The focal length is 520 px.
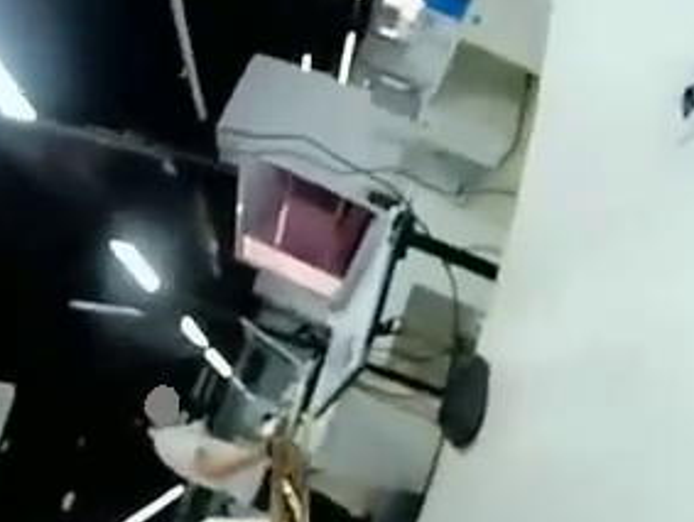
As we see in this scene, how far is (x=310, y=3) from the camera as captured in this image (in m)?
5.388

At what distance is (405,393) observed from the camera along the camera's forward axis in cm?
176.6

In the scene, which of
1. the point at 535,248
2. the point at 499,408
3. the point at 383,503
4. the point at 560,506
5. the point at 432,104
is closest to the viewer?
the point at 560,506

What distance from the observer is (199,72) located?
4166 millimetres

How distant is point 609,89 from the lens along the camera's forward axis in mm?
438

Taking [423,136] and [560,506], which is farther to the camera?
[423,136]

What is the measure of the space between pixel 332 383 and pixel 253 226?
0.318 meters

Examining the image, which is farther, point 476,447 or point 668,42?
point 476,447

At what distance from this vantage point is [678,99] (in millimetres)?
305

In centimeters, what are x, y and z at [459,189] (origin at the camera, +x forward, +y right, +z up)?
(425.9, 94.7, 60.1)

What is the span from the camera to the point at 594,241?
383 mm

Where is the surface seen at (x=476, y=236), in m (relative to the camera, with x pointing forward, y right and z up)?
(2.099, 0.537, 0.106)

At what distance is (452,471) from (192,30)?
4103 millimetres

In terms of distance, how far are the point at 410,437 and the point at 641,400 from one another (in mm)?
1591

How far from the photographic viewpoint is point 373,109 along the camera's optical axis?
442.8 centimetres

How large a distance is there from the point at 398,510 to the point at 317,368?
25.58 inches

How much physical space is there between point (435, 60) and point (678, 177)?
3.194 m

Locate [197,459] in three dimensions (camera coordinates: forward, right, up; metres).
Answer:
(2.088, -0.646, -0.868)

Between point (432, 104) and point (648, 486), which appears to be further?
point (432, 104)

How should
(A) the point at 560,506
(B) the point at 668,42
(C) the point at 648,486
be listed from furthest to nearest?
1. (B) the point at 668,42
2. (A) the point at 560,506
3. (C) the point at 648,486

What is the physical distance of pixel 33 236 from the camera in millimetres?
2611

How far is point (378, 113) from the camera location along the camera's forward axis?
14.482 ft

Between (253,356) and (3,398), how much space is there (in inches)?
121.04
